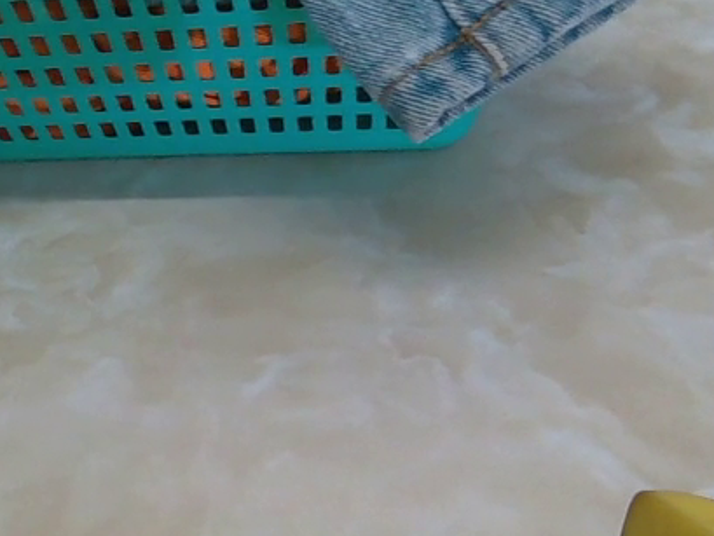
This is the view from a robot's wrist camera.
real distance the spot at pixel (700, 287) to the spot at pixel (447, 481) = 10.5 cm.
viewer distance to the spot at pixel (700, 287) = 22.1 cm.
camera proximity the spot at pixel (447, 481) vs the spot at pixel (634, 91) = The spot at pixel (447, 481).
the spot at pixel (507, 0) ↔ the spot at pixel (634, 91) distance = 15.5 cm.
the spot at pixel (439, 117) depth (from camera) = 16.5 cm.
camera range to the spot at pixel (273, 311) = 21.3 cm.
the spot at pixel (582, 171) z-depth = 26.0 cm.
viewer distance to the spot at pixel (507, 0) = 16.3 cm.
